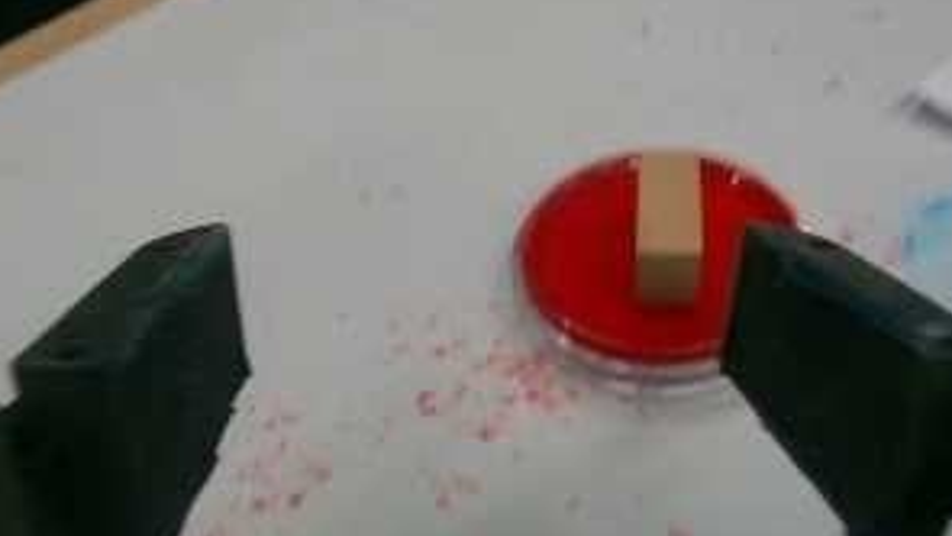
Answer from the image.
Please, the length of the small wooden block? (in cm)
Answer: 4.1 centimetres
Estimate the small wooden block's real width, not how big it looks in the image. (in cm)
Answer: 1.5 centimetres
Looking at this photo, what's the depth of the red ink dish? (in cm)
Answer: 17.2 centimetres
